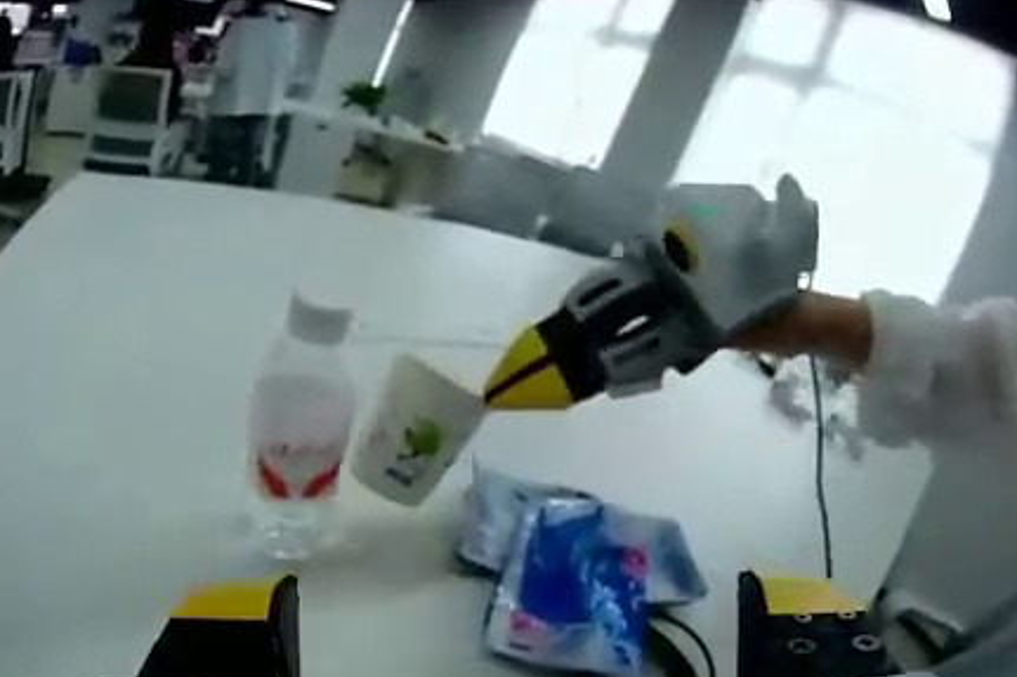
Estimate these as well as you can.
What's the z-distance of the bottle from the camera?
(A) 43 inches
(B) 20 inches
(C) 9 inches
(C) 9 inches

Compute the depth of the blue packet at column 572, row 593 in camera coordinates.
(A) 12 inches
(B) 6 inches
(A) 12 inches

Width of the white paper cup greater than 5 inches?
(A) No
(B) Yes
(A) No

How far away from the viewer does the white paper cup sit?
(A) 11 inches
(B) 7 inches
(C) 5 inches
(D) 17 inches
(A) 11 inches

